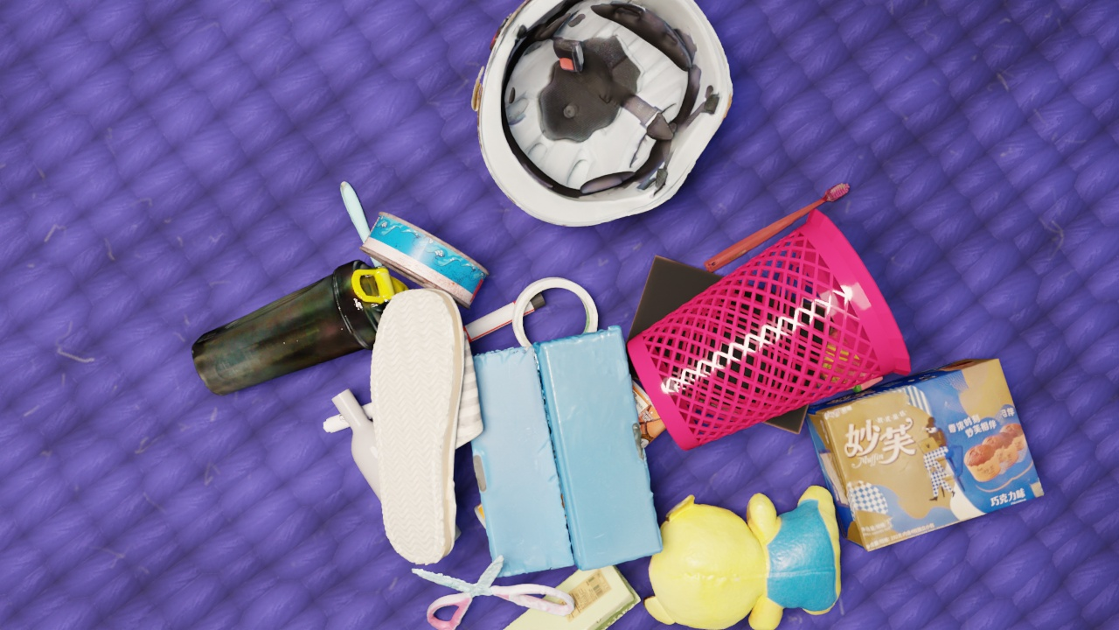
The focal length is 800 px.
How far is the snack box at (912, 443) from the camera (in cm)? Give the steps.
Edge pixels: (826, 481), (1019, 419)
Real span across the line of sight ≈ 22.2 cm
Span in the image = √((1019 - 826)² + (481 - 419)²) = 203 px
Distance = focal length × real span / span in the image = 800 × 22.2 / 203 = 87.5 cm
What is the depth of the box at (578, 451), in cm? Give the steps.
Edge pixels: (536, 343), (579, 569)
Real span across the line of sight ≈ 22.9 cm
Span in the image = √((579 - 536)² + (569 - 343)²) = 230 px
Distance = focal length × real span / span in the image = 800 × 22.9 / 230 = 79.7 cm
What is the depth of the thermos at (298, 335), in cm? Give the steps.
Edge pixels: (204, 384), (405, 284)
Real span across the line of sight ≈ 23.4 cm
Span in the image = √((405 - 204)² + (384 - 284)²) = 225 px
Distance = focal length × real span / span in the image = 800 × 23.4 / 225 = 83.2 cm
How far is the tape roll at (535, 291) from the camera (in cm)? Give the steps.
Edge pixels: (512, 317), (598, 316)
Real span across the line of sight ≈ 9.5 cm
Span in the image = √((598 - 512)² + (317 - 316)²) = 86 px
Distance = focal length × real span / span in the image = 800 × 9.5 / 86 = 88.4 cm
